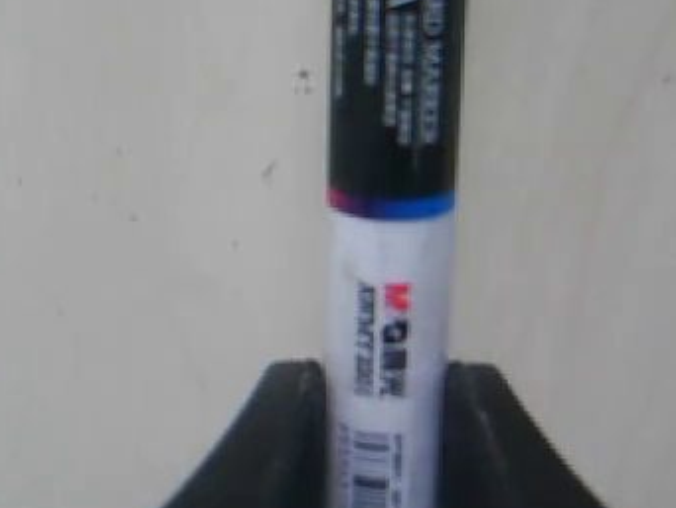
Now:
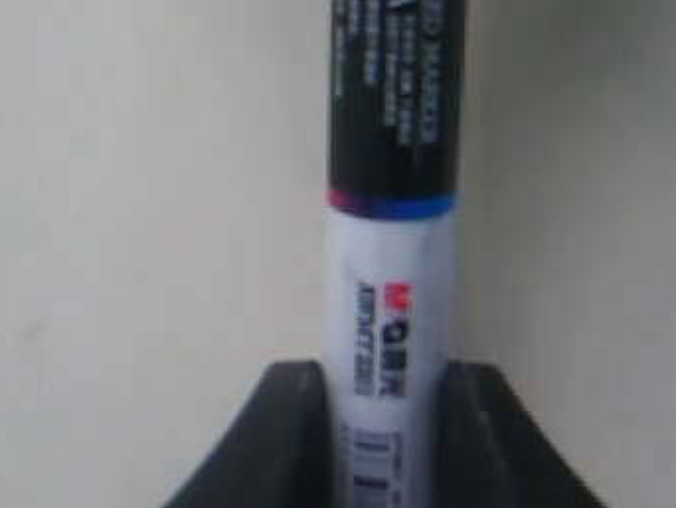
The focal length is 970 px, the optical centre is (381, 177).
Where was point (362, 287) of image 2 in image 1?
moved
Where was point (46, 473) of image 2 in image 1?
out of view
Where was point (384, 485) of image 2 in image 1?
moved
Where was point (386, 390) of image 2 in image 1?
moved
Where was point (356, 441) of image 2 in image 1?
moved
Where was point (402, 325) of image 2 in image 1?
moved
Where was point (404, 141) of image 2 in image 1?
moved
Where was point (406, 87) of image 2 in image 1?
moved
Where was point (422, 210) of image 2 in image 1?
moved
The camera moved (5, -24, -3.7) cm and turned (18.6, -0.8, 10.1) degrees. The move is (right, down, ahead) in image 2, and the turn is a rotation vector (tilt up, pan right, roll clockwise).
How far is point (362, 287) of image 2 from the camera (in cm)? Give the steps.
Match in image 1: it moved, so can't triangulate
Estimated depth ≈ 10.4 cm
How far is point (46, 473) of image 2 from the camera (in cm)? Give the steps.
Match in image 1: out of view, so can't triangulate
Estimated depth ≈ 14.9 cm
